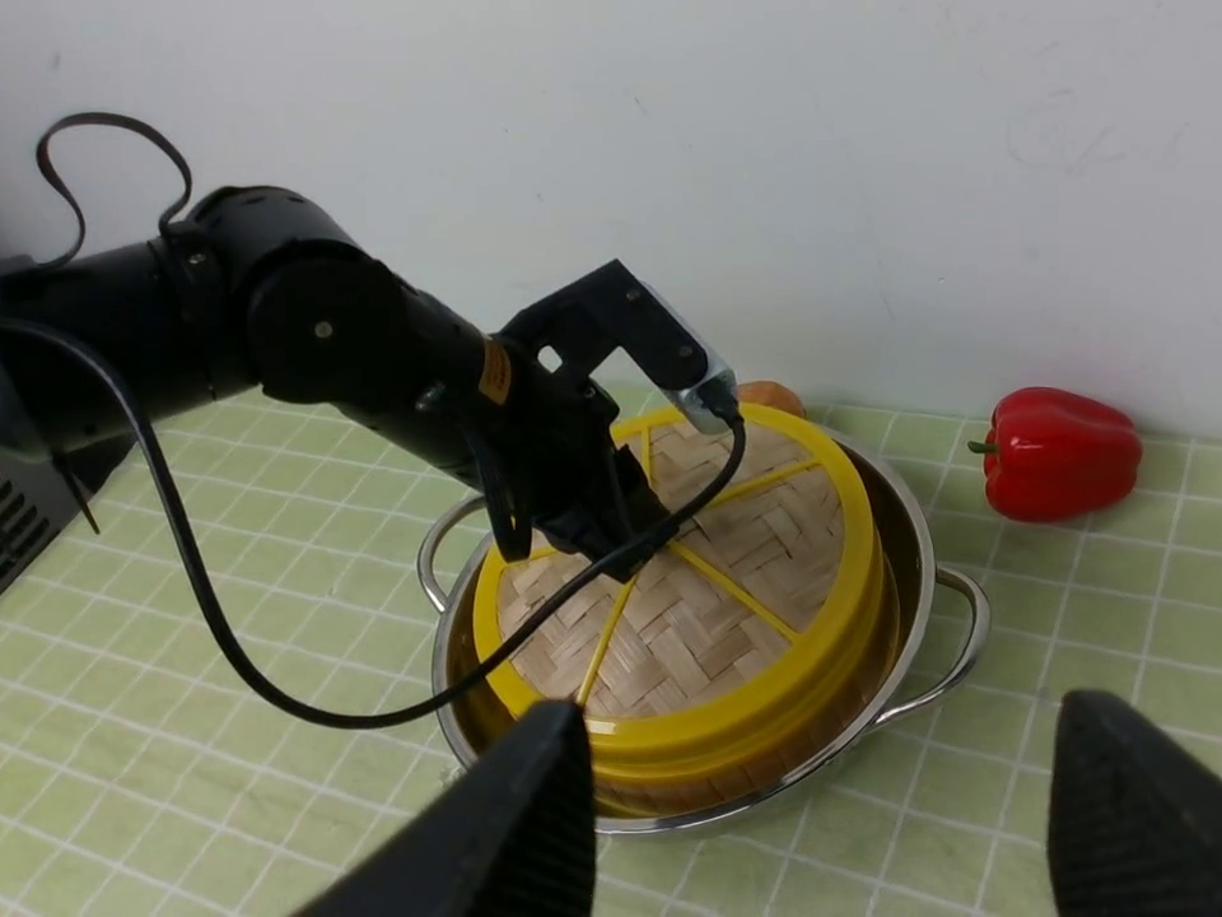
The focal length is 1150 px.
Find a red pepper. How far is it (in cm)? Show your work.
Location: (1062, 447)
Edges: (986, 472), (1133, 426)
Apparent size = sqrt((1133 - 986)**2 + (472 - 426)**2) = 154 px
Real size ~ 8.9 cm
Distance = focal length * real size / apparent size = 1150 * 8.9 / 154 = 66.5 cm
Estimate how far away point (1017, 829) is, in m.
0.567
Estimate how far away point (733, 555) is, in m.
0.602
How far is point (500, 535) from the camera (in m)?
0.484
